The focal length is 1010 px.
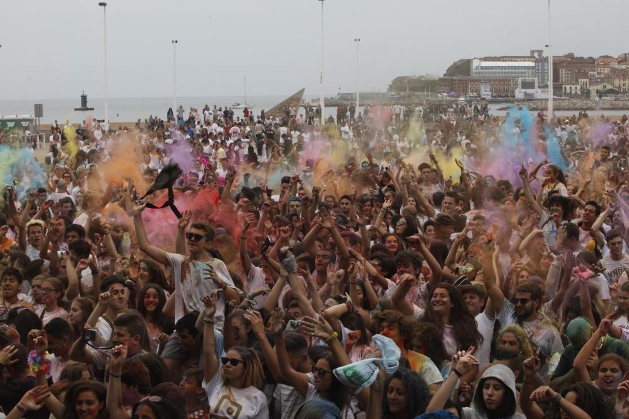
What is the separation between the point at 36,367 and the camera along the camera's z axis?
5.27 meters

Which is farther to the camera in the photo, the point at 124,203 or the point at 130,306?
the point at 124,203

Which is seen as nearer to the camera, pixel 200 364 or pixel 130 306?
pixel 200 364

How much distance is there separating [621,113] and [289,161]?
4360cm

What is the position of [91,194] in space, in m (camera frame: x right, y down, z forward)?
(-2.38, -0.16, 10.82)

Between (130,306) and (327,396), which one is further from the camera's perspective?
(130,306)

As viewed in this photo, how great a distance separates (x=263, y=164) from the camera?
1667 centimetres

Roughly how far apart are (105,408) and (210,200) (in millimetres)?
5580

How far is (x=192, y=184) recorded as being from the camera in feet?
42.3

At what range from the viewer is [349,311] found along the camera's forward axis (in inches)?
244

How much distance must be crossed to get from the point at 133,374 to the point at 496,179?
1005cm

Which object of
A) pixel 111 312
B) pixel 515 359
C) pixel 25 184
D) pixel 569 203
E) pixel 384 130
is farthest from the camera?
pixel 384 130

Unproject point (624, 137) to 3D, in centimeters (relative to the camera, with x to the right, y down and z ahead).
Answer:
(646, -149, 2108)

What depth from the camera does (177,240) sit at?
22.9 ft

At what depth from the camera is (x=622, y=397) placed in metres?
4.88

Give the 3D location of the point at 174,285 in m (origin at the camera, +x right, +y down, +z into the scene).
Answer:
(-1.02, 0.56, 7.39)

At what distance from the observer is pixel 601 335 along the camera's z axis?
17.7 ft

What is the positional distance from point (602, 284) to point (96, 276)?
3.61 metres

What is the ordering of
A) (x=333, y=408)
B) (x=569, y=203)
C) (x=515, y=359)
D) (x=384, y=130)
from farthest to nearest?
1. (x=384, y=130)
2. (x=569, y=203)
3. (x=515, y=359)
4. (x=333, y=408)

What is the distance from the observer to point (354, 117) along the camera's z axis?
3716cm

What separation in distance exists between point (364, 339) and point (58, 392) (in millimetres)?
1799

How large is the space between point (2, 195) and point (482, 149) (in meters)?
9.12

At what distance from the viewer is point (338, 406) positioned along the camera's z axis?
5.09 m
